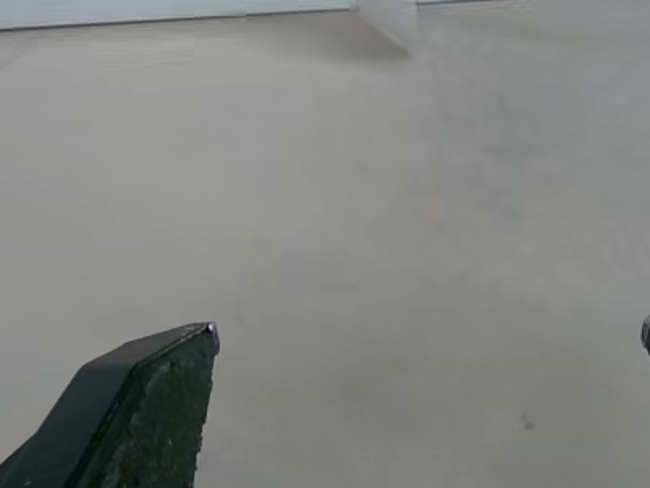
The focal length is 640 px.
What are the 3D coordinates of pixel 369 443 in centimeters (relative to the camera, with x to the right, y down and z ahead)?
(1.0, 4.6, 14.3)

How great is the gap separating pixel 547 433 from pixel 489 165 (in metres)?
0.11

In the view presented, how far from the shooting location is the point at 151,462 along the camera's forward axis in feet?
0.24

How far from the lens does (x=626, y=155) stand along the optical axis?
0.21 meters

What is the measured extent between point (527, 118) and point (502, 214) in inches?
2.29

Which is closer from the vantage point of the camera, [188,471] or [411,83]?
[188,471]

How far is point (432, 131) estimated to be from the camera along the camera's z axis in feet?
0.79

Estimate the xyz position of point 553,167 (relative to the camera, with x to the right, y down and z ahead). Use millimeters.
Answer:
(79, -27, 216)

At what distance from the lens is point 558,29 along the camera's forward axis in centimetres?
28.8

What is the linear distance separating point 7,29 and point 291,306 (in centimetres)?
26.0

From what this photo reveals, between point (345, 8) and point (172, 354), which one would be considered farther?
point (345, 8)

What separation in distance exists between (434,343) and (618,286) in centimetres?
5.6

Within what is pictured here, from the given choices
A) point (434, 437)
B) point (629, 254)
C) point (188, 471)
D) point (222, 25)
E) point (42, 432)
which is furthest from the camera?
point (222, 25)

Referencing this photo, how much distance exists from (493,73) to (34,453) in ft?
0.80

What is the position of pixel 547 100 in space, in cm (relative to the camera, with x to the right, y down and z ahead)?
(8.8, -5.7, 24.7)

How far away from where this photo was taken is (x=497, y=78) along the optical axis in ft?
0.87

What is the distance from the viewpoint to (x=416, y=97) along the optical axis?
261 mm

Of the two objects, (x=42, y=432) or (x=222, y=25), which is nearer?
(x=42, y=432)

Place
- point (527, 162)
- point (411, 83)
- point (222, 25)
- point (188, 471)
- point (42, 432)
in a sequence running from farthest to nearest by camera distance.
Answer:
point (222, 25) → point (411, 83) → point (527, 162) → point (188, 471) → point (42, 432)

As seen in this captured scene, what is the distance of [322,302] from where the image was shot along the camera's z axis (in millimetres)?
181

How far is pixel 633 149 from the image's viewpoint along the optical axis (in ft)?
0.71

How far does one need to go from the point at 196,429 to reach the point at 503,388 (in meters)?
0.08

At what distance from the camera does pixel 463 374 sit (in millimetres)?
154
